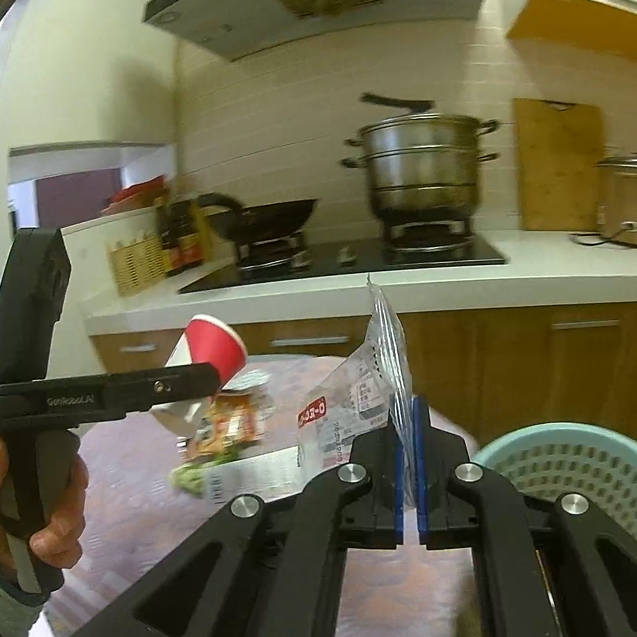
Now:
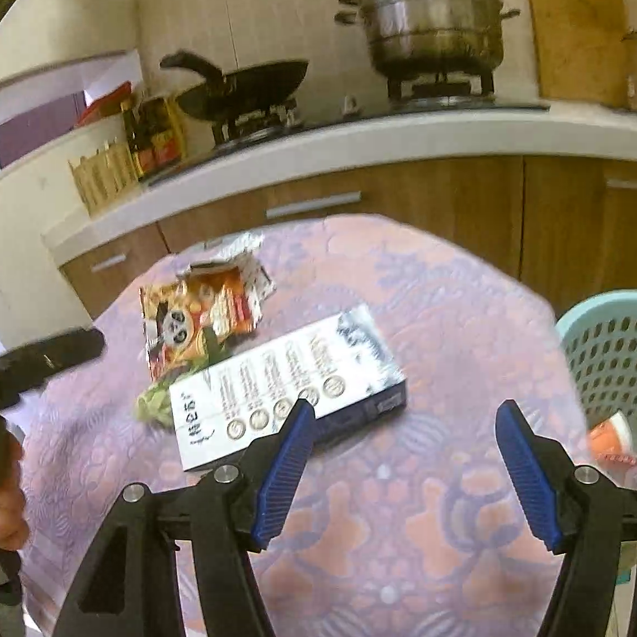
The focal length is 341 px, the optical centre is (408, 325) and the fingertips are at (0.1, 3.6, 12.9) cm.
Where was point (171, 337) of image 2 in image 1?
[201, 434]
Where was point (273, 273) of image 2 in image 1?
[274, 398]
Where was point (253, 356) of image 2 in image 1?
[258, 461]
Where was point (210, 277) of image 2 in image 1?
[230, 398]
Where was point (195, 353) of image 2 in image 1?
[216, 449]
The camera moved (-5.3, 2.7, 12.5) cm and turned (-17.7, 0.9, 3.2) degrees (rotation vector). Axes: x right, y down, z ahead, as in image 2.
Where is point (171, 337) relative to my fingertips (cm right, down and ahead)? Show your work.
Same point in image 1: (201, 434)
Lens distortion: too large to triangulate
Estimated depth ≈ 23.4 cm
Right of the camera ≈ -19.7 cm
Down from the camera ≈ 1.0 cm
Offset = (right, down, depth) - fingertips = (-19.7, 1.0, 23.4) - (0.1, 3.6, 12.9) = (-19.8, -2.6, 10.5) cm
Would the fingertips close on that exact spot? no
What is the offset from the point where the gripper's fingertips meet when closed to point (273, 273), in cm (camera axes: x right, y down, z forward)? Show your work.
Same point in image 1: (274, 398)
Lens distortion: too large to triangulate
Estimated depth ≈ 32.6 cm
Right of the camera ≈ -13.7 cm
Down from the camera ≈ -5.3 cm
Offset = (right, down, depth) - fingertips = (-13.7, -5.3, 32.6) - (0.1, 3.6, 12.9) = (-13.8, -8.9, 19.7) cm
Would the fingertips close on that exact spot? no
